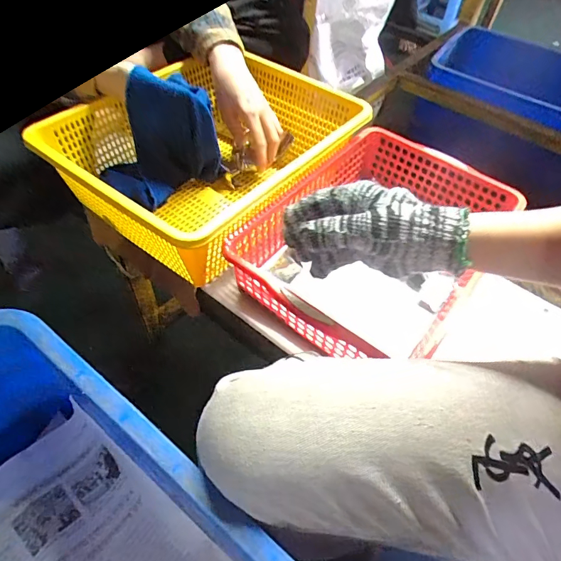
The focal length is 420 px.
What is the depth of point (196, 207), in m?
0.53
